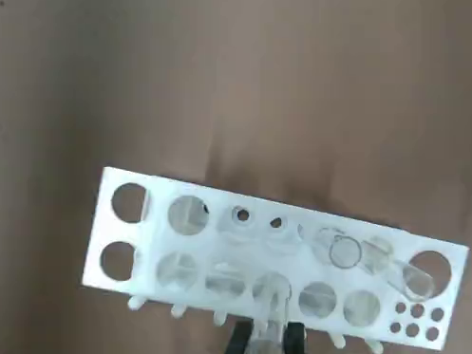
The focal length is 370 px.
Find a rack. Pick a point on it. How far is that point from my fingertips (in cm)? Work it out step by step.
Where the fingertips would meet: at (270, 344), depth ≈ 15.6 cm
Rack: at (114, 234), depth ≈ 19.5 cm
Ahead = object depth - fingertip depth = 19.5 - 15.6 = 3.9 cm
Right of the fingertips ≈ -8.5 cm
Down from the fingertips ≈ -4.6 cm
Distance = sqrt(ahead^2 + right^2 + down^2) = sqrt(3.9^2 + (-8.5)^2 + (-4.6)^2) = 10.4 cm
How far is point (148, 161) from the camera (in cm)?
29.3
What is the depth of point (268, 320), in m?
0.163
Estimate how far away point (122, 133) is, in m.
0.290
